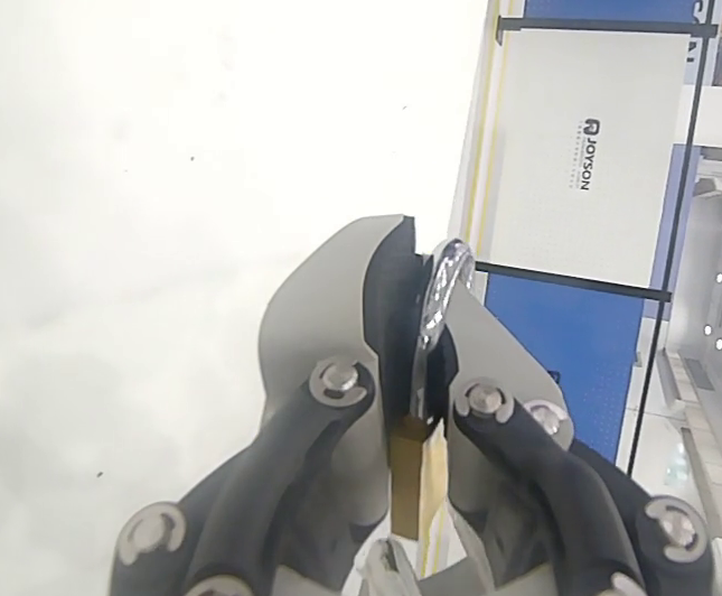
### How far is the spot at pixel x=500, y=303 from the spot at pixel x=439, y=87 in inches? Answer in JSON.
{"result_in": 107.3}

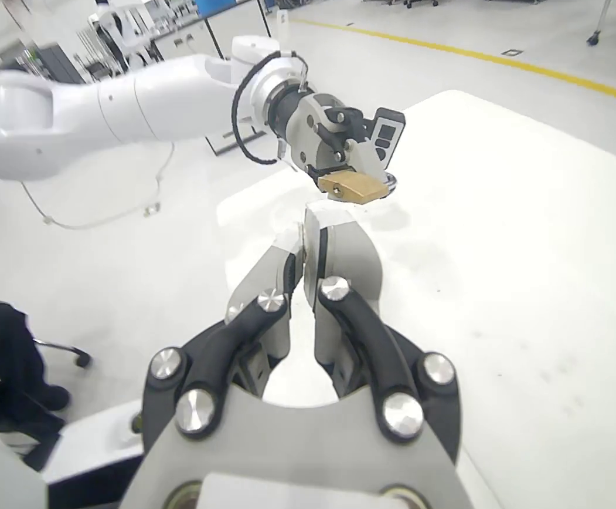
### How far is the spot at pixel x=479, y=41 from the keyhole @ x=337, y=190 in inches? Answer in JSON.
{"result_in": 131.2}

